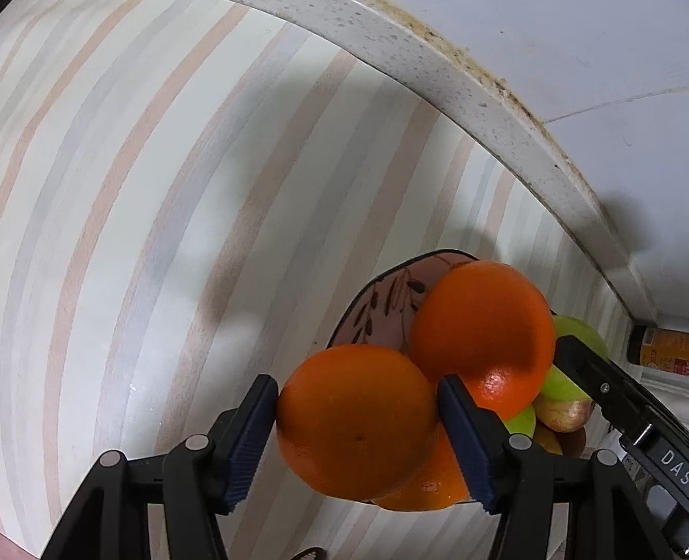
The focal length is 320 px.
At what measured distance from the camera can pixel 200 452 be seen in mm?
65

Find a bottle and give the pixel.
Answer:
(674, 358)

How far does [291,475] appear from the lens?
163mm

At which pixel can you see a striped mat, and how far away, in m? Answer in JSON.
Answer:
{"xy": [94, 202], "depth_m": 0.121}

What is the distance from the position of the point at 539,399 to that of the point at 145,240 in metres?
0.26

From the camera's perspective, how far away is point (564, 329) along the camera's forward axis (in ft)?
0.51

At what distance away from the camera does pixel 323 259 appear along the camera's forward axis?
16.6cm

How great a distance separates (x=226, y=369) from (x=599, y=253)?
34.1 centimetres

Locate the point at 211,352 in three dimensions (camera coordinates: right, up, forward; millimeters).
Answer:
(-67, -36, 147)

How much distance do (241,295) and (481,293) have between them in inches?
4.43

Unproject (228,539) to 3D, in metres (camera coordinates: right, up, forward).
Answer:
(-0.081, -0.172, 0.149)

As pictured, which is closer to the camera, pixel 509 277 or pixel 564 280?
pixel 509 277

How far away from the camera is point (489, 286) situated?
12.8 centimetres

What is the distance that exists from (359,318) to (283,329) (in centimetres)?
4.1

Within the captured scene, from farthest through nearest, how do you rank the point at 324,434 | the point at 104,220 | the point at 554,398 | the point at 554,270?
1. the point at 554,270
2. the point at 554,398
3. the point at 104,220
4. the point at 324,434

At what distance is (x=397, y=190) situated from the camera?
178mm

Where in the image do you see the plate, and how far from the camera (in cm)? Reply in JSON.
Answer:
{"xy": [380, 297], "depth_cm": 15.2}

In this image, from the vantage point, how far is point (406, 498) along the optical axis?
4.91 inches

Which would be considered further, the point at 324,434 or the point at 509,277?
the point at 509,277

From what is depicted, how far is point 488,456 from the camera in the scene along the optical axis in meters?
0.06
